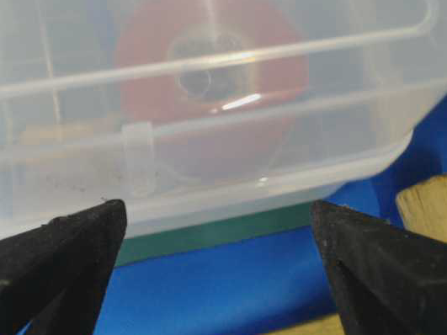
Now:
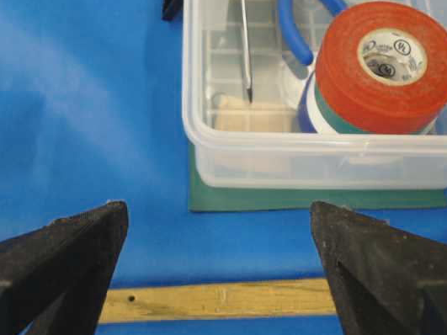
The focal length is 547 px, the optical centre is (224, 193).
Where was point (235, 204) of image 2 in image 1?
hidden
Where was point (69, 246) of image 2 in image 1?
on the gripper
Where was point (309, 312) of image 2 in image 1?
out of view
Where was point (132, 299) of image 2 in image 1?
out of view
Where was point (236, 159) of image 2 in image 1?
hidden
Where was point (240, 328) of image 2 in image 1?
out of view
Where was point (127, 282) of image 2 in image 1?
out of view
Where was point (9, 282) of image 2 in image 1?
on the gripper
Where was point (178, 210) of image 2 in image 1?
out of view
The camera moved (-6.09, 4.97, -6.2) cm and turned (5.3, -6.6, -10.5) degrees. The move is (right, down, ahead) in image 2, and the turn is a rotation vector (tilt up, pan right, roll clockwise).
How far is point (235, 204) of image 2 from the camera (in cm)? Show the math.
Match in image 1: hidden, so can't triangulate
Depth ~ 33.5 cm
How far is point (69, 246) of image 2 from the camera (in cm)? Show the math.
Match in image 1: it moves with the camera, so can't triangulate
Depth ~ 11.2 cm
